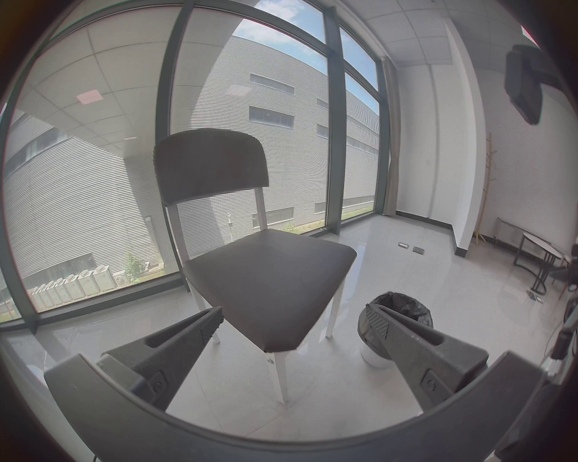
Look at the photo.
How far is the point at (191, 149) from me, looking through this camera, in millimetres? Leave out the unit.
347
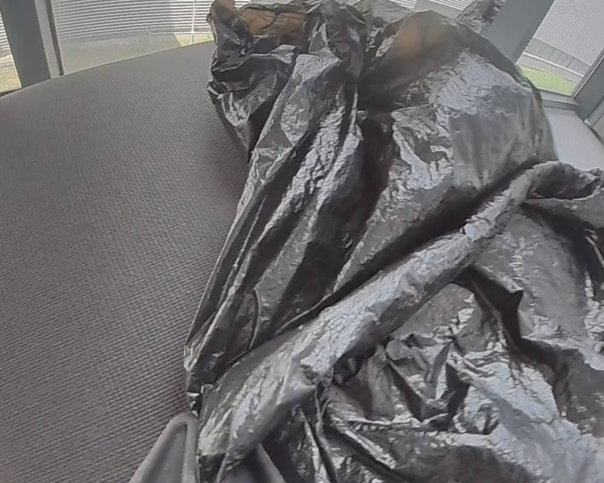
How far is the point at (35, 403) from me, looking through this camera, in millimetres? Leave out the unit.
86
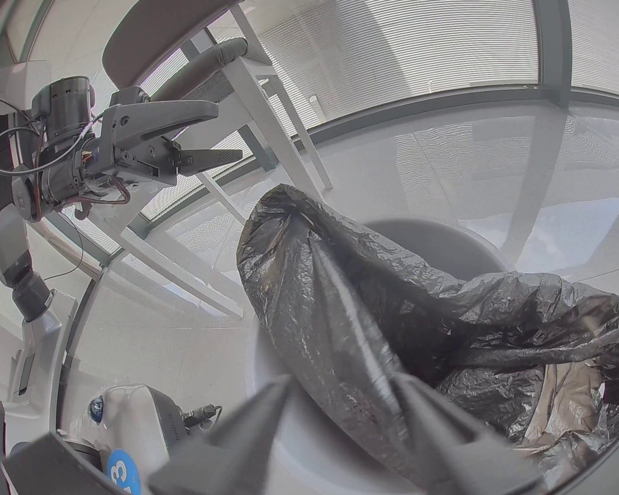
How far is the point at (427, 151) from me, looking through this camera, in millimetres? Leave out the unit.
606
